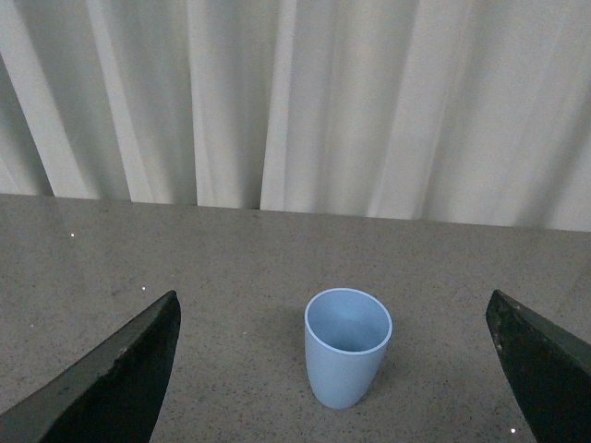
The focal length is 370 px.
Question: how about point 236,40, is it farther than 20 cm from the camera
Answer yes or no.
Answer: yes

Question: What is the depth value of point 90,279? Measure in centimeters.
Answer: about 51.5 cm

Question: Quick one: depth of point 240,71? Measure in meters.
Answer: about 0.574 m

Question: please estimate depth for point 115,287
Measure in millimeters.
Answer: about 501 mm

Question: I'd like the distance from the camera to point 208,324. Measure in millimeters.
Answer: about 450 mm

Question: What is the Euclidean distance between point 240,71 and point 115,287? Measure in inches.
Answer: about 14.6 in

